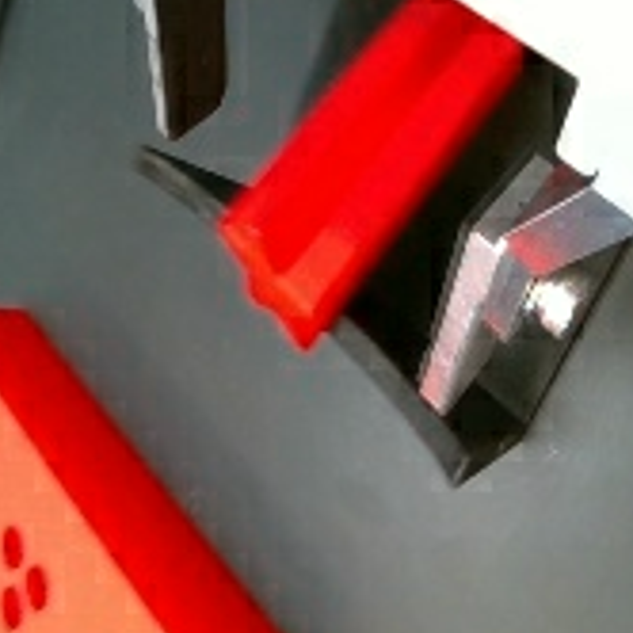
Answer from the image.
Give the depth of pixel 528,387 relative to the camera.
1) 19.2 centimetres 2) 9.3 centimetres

1) 19.2 centimetres

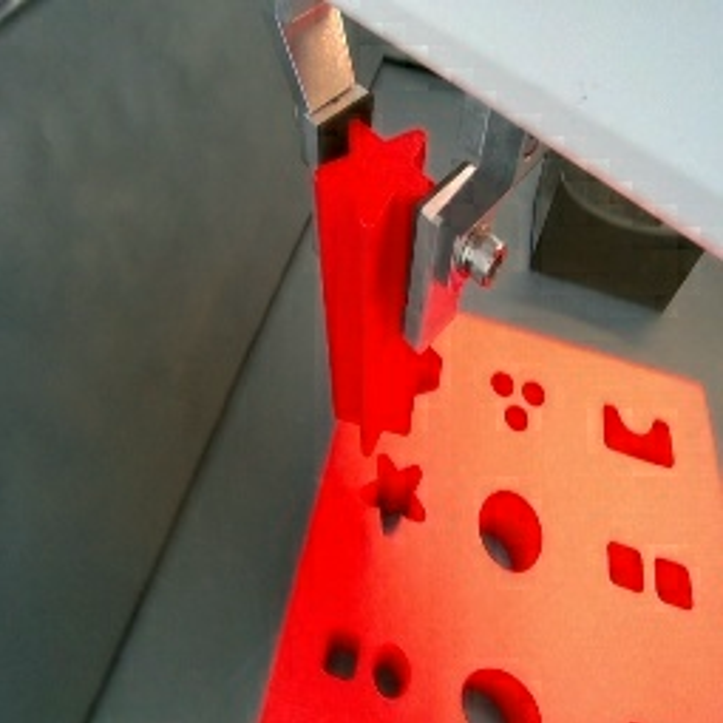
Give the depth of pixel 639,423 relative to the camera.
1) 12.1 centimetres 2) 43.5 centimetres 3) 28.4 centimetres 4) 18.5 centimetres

3) 28.4 centimetres

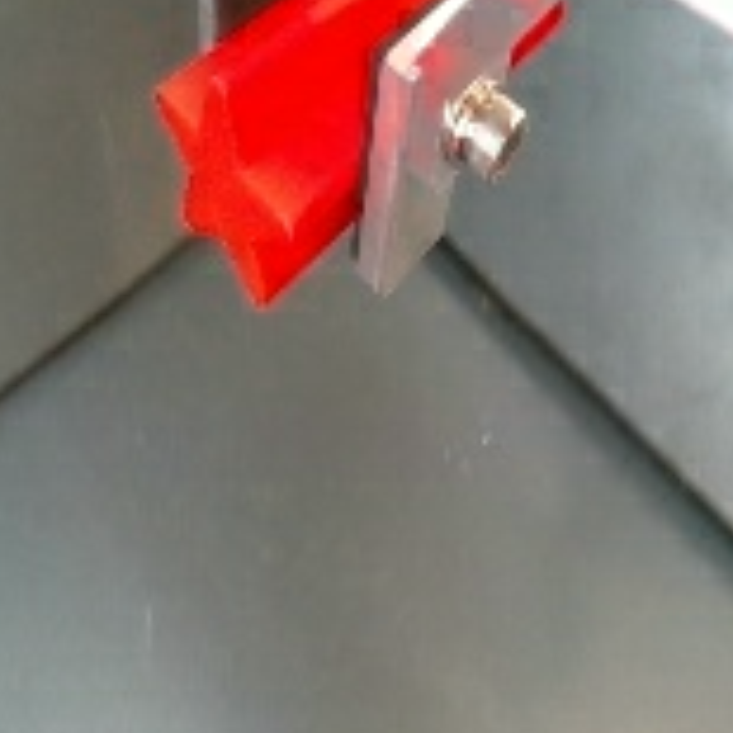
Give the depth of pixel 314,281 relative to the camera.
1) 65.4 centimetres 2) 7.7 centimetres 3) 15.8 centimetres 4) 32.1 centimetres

4) 32.1 centimetres

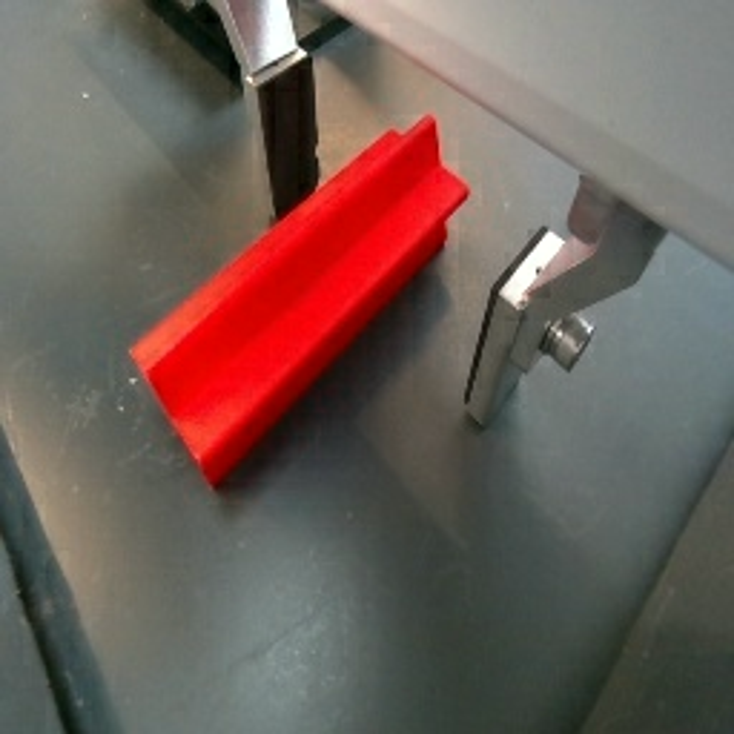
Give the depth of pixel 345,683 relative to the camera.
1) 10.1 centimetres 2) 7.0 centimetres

1) 10.1 centimetres

